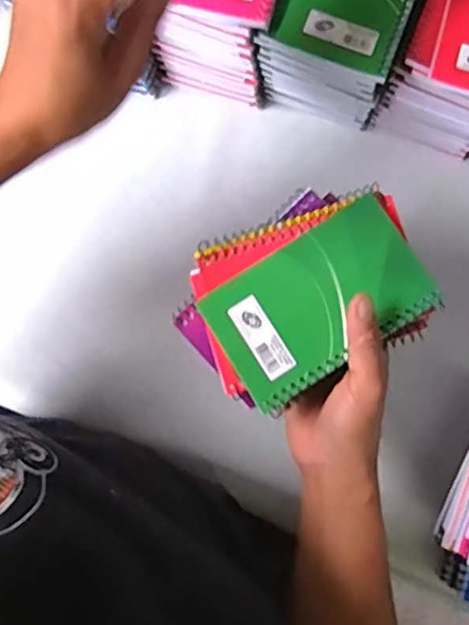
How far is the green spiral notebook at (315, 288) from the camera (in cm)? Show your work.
Opposite edges: (217, 346), (404, 236)
Real size ~ 13.3 cm
Size in the image = sqrt((404 - 217)**2 + (346 - 236)**2) = 217 px
Focal length ~ 620 px
Depth = focal length * real size / size in the image = 620 * 13.3 / 217 = 38.0 cm
